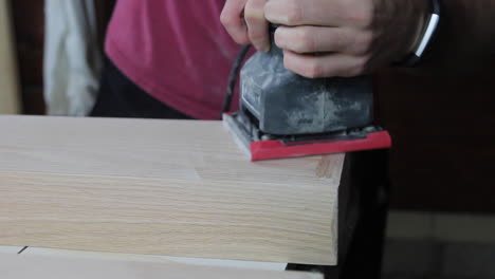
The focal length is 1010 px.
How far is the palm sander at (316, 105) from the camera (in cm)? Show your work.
Opposite edges: (224, 102), (374, 102)
Actual size ≈ 13.0 cm
Size in the image = 374 − 224 = 150 px
Depth = focal length × actual size ÷ size in the image = 1010 × 13.0 ÷ 150 = 87.5 cm
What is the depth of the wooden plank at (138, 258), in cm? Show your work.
Opposite edges: (21, 251), (285, 266)
Actual size ≈ 21.8 cm
Size in the image = √((285 − 21)² + (266 − 251)²) = 264 px
Depth = focal length × actual size ÷ size in the image = 1010 × 21.8 ÷ 264 = 83.4 cm
